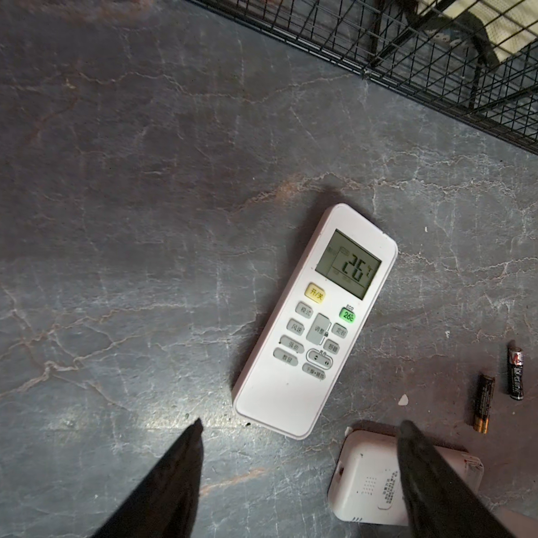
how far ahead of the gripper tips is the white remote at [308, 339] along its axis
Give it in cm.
8.0 centimetres ahead.
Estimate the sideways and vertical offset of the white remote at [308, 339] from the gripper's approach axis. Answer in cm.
Move the gripper 0.7 centimetres right and 2.7 centimetres down.
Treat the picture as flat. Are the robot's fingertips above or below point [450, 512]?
The robot's fingertips appear above point [450, 512] in the picture.
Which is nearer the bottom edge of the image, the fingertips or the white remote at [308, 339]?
The fingertips are closer to the bottom edge than the white remote at [308, 339].
